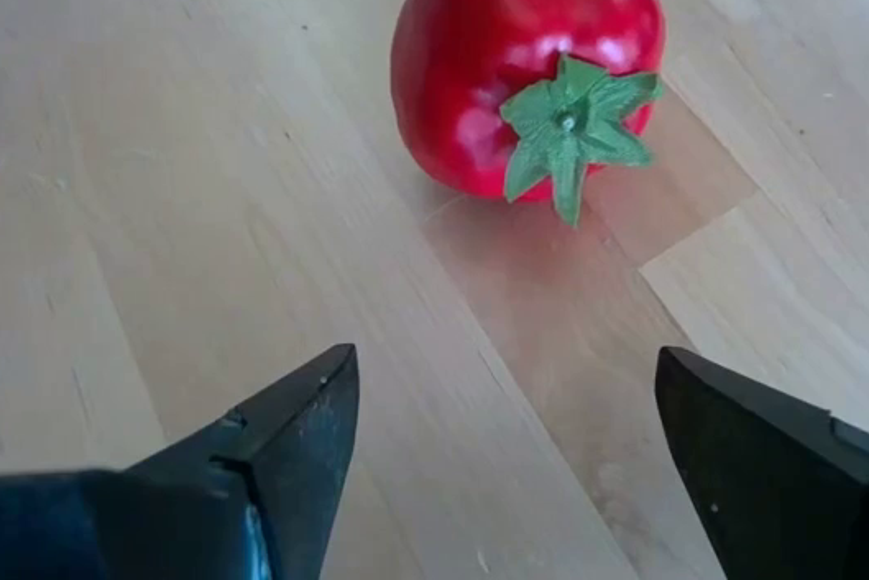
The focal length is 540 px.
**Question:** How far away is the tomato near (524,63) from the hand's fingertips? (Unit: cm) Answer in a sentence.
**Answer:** Distance from the claw tips to the tomato near (524,63) is estimated at 7 centimetres.

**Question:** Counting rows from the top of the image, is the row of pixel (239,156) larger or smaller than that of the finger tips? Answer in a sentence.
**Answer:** The row number is smaller for pixel (239,156).

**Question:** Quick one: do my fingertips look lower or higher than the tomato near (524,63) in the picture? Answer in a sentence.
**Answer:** The fingertips are lower in the picture.

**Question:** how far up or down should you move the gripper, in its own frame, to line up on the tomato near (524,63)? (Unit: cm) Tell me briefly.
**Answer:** You'd move 6 centimetres up.

